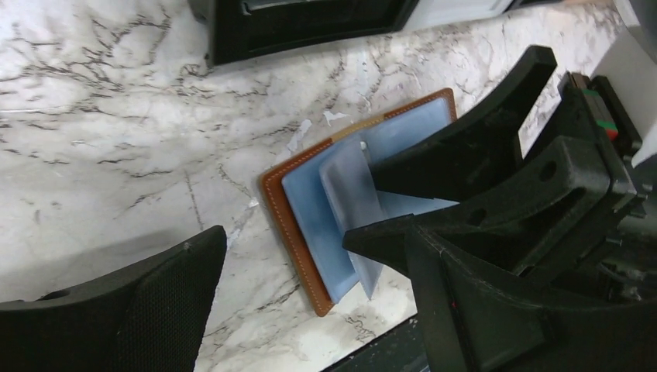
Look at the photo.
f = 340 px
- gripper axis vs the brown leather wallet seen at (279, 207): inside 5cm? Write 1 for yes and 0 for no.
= 1
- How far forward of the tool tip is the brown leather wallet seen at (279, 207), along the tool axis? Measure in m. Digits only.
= 0.035
